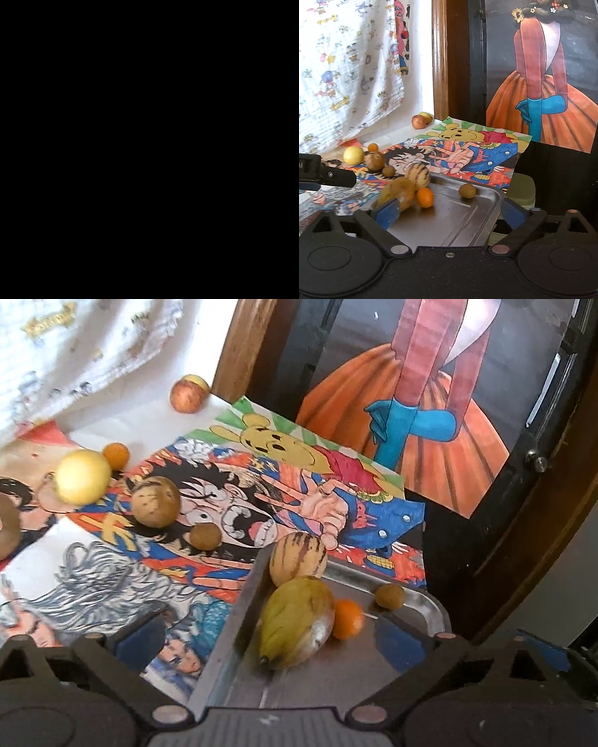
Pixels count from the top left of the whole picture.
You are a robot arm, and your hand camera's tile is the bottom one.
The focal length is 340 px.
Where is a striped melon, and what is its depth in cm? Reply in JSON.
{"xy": [298, 558], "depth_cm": 27.0}
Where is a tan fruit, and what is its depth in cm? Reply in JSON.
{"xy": [155, 501], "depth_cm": 28.0}
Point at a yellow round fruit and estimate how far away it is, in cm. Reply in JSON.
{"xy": [83, 476], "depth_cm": 26.7}
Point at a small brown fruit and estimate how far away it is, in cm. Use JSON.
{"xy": [390, 596], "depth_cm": 30.1}
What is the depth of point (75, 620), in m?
0.20
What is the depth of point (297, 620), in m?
0.21
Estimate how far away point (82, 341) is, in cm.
30.5
